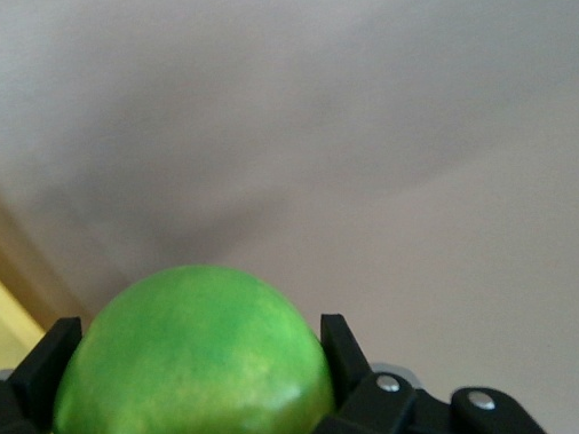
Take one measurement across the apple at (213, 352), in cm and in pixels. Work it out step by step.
Actual span ≈ 6.9 cm
Endpoints: (76, 352), (323, 352)
Span in the image = 323 - 76 = 247 px
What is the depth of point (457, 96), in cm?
25.9
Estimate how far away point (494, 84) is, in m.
0.257
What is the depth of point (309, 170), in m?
0.277
